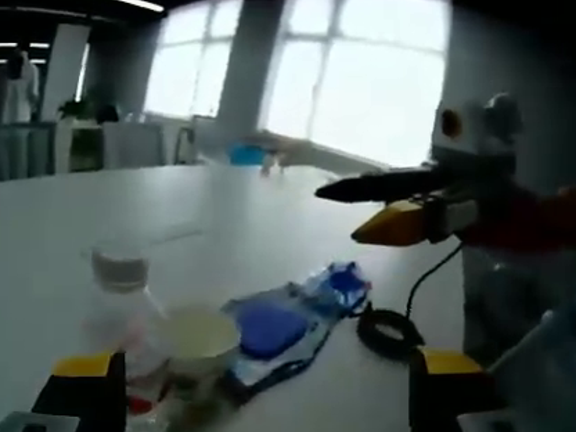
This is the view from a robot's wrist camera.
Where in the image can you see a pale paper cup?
(198, 342)
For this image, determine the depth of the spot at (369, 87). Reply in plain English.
The spot at (369, 87) sits about 2.39 m away.
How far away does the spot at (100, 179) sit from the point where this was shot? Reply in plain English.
I'd estimate 0.81 m.
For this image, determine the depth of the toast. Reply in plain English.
I can't tell, because I don't see any toast.
